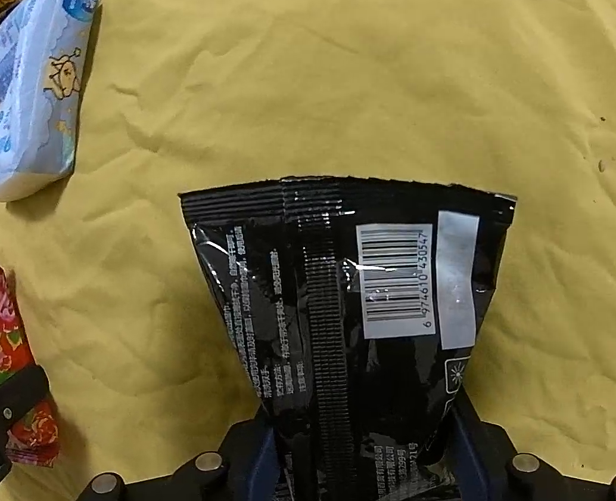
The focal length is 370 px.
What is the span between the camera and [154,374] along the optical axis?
12.9 centimetres

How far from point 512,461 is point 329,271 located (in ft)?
0.204

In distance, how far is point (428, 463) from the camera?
88mm

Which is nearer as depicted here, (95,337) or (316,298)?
(316,298)

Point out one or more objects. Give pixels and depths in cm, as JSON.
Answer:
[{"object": "black snack bag", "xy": [351, 309], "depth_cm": 8.4}]

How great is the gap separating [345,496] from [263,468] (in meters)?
0.032

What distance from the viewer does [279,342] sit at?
0.285ft

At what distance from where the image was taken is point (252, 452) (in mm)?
80

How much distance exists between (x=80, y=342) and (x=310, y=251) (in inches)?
4.64

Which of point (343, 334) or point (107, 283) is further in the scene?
point (107, 283)

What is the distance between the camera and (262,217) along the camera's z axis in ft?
0.273

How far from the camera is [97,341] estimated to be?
132 millimetres

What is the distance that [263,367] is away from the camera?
0.289ft

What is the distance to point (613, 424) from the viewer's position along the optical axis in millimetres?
91

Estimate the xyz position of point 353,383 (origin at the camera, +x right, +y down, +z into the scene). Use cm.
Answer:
(1.1, 3.3, 8.7)

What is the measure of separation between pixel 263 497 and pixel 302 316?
46 mm

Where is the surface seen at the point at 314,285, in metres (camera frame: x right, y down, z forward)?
(0.001, 0.008, 0.084)
